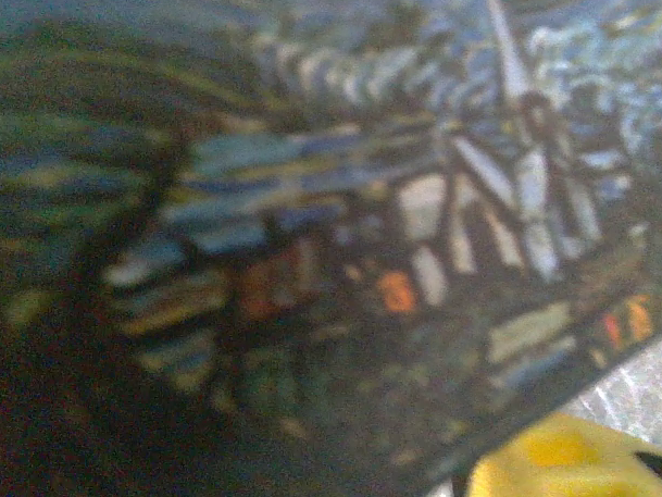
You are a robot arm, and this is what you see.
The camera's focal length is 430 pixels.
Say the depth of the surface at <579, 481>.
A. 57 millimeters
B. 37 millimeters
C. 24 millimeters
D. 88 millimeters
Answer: A.
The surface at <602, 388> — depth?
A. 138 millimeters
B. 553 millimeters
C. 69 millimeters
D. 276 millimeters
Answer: A.
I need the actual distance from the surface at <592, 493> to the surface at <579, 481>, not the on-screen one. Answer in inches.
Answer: 0.1 inches.
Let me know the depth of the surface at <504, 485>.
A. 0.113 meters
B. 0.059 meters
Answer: B.
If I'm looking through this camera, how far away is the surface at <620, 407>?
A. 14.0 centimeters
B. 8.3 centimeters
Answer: A.
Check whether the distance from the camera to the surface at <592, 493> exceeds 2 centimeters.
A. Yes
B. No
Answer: A.
